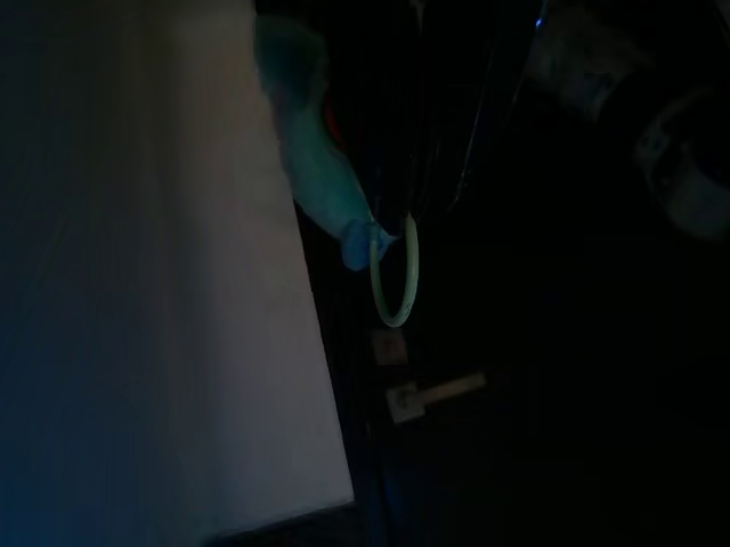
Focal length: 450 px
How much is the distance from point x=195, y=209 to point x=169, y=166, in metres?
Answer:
0.094 m
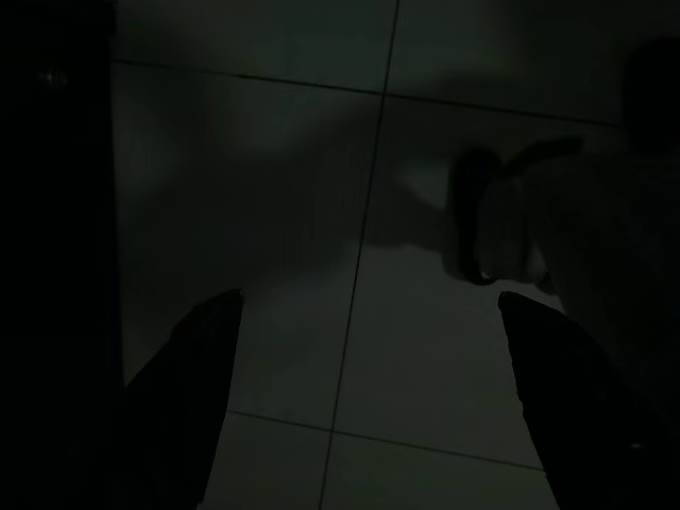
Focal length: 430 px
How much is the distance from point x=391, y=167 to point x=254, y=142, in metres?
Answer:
0.181 m
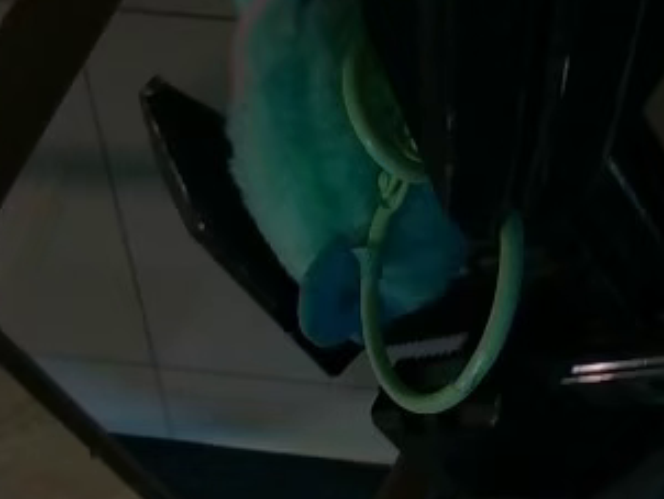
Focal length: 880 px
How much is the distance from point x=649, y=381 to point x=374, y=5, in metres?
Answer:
0.118 m
